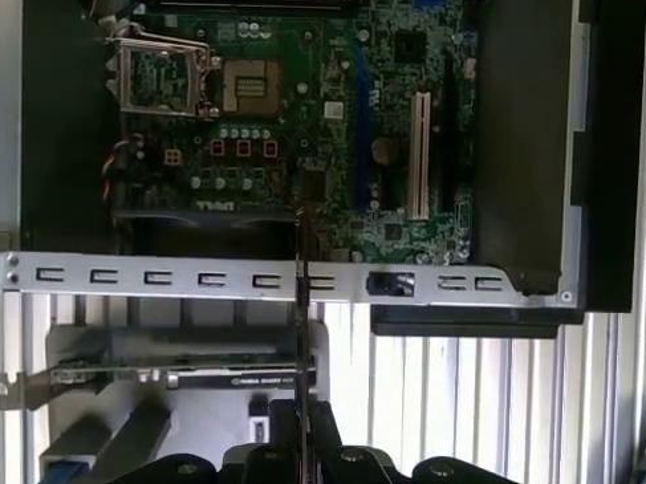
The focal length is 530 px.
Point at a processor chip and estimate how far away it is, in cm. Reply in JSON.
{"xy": [252, 80], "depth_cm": 36.5}
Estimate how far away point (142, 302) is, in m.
0.384
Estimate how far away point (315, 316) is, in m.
0.382
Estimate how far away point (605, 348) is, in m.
0.388
